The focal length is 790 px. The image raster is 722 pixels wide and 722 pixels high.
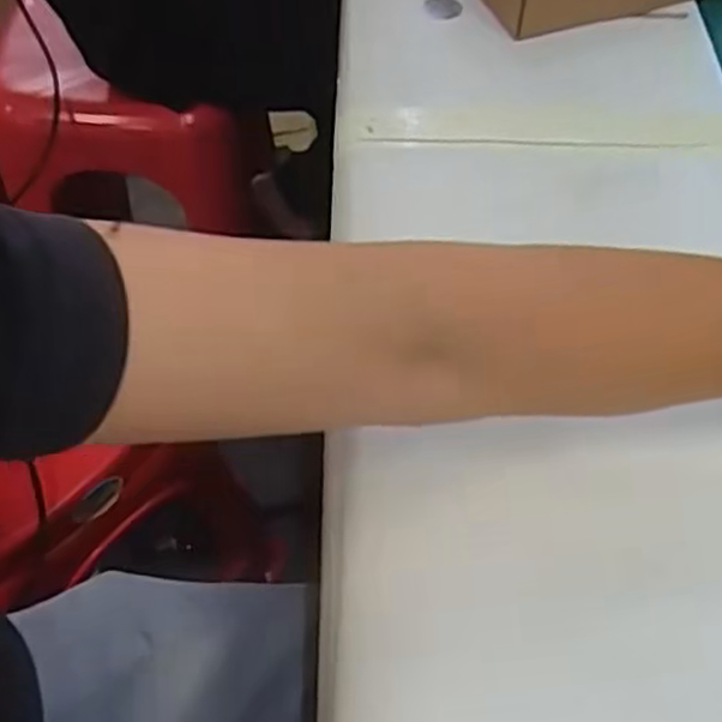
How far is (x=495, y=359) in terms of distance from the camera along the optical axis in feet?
0.936

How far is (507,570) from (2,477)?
469mm

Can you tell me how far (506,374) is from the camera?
0.951 feet

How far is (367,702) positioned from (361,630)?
32 mm

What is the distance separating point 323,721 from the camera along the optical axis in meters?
0.345

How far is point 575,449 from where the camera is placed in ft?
1.180

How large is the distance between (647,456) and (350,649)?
16.7 cm

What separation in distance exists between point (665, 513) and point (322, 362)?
19.0 cm

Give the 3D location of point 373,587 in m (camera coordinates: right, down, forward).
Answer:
(0.007, 0.108, 0.360)

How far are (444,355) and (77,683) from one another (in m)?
0.334

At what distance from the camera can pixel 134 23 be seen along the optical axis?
1164 mm

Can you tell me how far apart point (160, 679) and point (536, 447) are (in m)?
0.286

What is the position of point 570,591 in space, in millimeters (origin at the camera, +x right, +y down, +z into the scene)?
(95, 106, 340)

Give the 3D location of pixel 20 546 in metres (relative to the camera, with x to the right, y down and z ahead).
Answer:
(-0.278, 0.158, 0.662)

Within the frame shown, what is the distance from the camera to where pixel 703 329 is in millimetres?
282

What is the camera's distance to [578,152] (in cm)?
50.8

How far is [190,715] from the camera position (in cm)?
47.6

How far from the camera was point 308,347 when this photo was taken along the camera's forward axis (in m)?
0.259
